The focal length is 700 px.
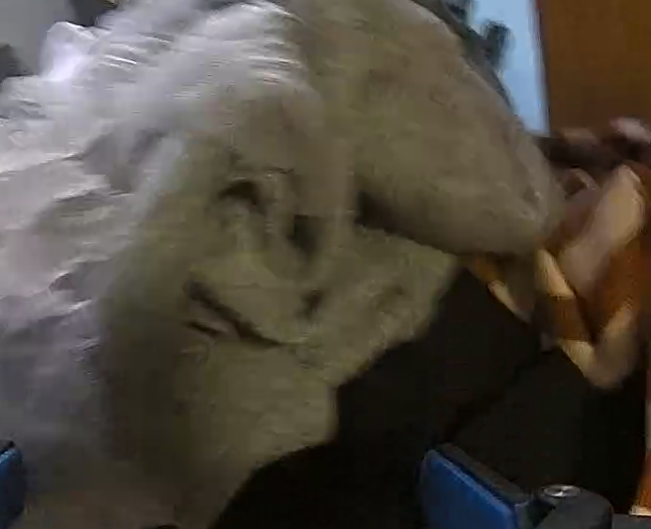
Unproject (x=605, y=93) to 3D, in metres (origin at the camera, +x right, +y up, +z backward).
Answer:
(0.143, 0.086, -0.326)

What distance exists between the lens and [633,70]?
308 millimetres

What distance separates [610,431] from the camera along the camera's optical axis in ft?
0.683

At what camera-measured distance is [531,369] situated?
21.7cm

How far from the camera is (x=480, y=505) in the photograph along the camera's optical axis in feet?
0.336

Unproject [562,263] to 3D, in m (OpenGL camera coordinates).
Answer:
(0.080, 0.001, -0.228)

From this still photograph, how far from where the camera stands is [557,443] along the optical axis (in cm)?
20.5

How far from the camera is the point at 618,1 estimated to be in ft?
0.952

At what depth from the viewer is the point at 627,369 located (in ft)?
0.695

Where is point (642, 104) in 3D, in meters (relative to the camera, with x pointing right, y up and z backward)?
(0.159, 0.079, -0.316)

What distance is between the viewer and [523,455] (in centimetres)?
20.2

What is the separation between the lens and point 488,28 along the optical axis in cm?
66.1

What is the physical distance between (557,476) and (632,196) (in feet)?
0.293
